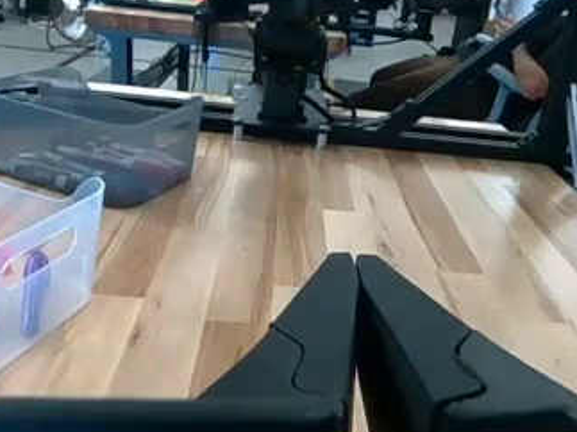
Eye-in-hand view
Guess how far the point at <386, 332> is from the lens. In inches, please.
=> 3.1
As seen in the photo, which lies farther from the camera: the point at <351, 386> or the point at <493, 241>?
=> point at <493, 241>
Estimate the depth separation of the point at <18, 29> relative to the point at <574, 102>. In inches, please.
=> 135.5
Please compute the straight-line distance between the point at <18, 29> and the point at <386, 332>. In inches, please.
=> 185.9
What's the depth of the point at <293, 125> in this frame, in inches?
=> 28.8
